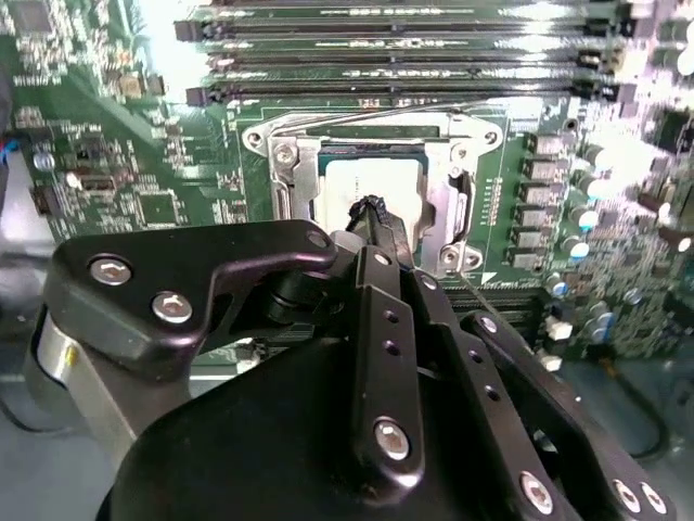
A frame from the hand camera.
Operator: How far does the camera sit from the spot at pixel (526, 88)?
Robot: 16.3 cm
Operator: Between the spot at pixel (363, 208) and the spot at pixel (510, 416), what's closest to the camera?
Robot: The spot at pixel (510, 416)
Operator: So how far away from us is the spot at pixel (305, 249) in this picture?
Robot: 10.7 cm
Operator: Say which is more distant from the camera: the spot at pixel (671, 289) or the spot at pixel (169, 318).
Robot: The spot at pixel (671, 289)
